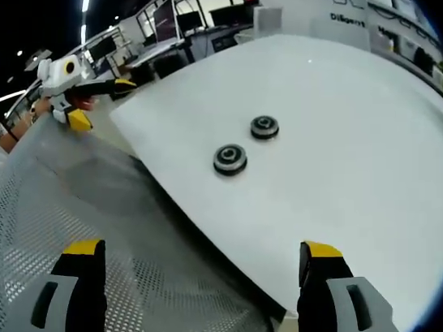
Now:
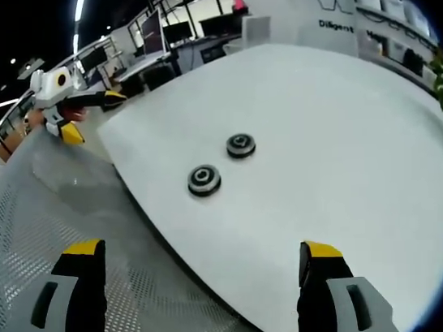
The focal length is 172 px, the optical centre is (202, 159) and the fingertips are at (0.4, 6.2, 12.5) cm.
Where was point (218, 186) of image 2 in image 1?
[244, 166]
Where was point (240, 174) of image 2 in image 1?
[264, 155]
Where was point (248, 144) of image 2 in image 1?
[272, 126]
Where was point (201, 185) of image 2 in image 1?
[228, 163]
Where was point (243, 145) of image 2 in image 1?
[267, 127]
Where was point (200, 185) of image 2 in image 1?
[227, 163]
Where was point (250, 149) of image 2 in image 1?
[273, 131]
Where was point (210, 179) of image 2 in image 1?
[237, 158]
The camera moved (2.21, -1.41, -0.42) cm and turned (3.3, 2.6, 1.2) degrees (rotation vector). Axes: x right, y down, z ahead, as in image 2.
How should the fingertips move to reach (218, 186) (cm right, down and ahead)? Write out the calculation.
Match in image 1: (244, 166)
Lens distortion: small
Without the rotation = (244, 166) rotated by (-3.3, -2.6, -1.2) degrees = (236, 175)
Parallax in x = 236 - 218 = 18 px
Pixels from centre = 236 - 202 = 34 px
Depth = (focal length · move right - pixels from centre · move ahead) / parallax = (172 · 2.21 - 34 · (-0.42)) / 18 = (380.12 - (-14.28)) / 18 = 394.4 / 18 = 21.9 cm
Right of the camera = (x - centre x) · depth / focal length = (218 - 202) · 21.9 / 172 = 2.0 cm
Down from the camera = (y - centre y) · depth / focal length = (186 - 159) · 21.9 / 172 = 3.4 cm
Offset = (right, down, depth) - fingertips = (2.0, 3.4, 21.9) - (0.4, 6.2, 12.5) = (1.6, -2.8, 9.4) cm
Between the fingers? no
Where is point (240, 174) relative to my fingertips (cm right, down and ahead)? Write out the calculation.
Match in image 1: (264, 155)
Lens distortion: too large to triangulate
Estimated depth ≈ 22.6 cm
Right of the camera = (x - centre x) · depth / focal length = (240 - 202) · 22.6 / 172 = 5.0 cm
Down from the camera = (y - centre y) · depth / focal length = (174 - 159) · 22.6 / 172 = 2.0 cm
Offset = (right, down, depth) - fingertips = (5.0, 2.0, 22.6) - (0.4, 6.2, 12.5) = (4.6, -4.2, 10.1) cm
Between the fingers? no
